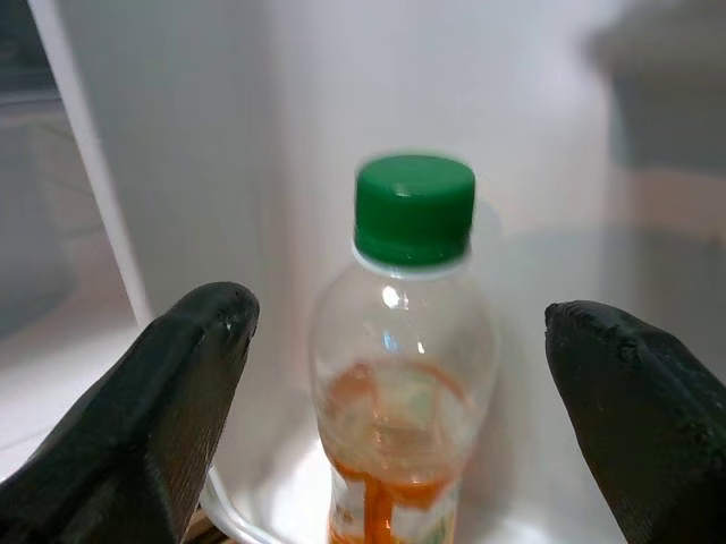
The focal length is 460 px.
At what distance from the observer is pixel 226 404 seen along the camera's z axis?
0.283 feet

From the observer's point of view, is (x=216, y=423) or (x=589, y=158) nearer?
(x=216, y=423)

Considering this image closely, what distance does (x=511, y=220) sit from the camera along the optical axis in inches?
5.54

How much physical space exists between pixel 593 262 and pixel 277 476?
0.172 metres

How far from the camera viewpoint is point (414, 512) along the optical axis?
0.510 ft

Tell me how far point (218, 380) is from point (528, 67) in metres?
0.112

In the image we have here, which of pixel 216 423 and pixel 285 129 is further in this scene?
pixel 285 129

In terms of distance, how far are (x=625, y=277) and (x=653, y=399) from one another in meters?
0.086

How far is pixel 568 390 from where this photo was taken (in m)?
0.090

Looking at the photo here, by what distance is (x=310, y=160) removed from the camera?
0.174 meters

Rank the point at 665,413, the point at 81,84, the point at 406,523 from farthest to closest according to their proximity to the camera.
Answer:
the point at 406,523, the point at 81,84, the point at 665,413

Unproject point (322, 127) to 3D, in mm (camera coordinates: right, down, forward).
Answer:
(-15, -50, 165)

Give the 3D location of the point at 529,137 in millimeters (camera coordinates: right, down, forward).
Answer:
(48, -37, 131)

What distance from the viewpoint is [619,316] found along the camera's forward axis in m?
0.082

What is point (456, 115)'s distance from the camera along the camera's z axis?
136 millimetres

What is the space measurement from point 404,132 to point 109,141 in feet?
0.284

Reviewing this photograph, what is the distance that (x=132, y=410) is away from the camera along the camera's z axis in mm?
58

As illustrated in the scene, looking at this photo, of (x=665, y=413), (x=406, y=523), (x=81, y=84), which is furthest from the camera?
(x=406, y=523)

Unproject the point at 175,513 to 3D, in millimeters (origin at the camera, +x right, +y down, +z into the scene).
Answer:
(-28, 36, 66)

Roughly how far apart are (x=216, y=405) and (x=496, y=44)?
0.115 m

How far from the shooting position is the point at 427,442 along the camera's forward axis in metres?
0.145

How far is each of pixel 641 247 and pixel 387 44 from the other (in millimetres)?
98

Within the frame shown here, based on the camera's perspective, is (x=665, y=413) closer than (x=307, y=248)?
Yes
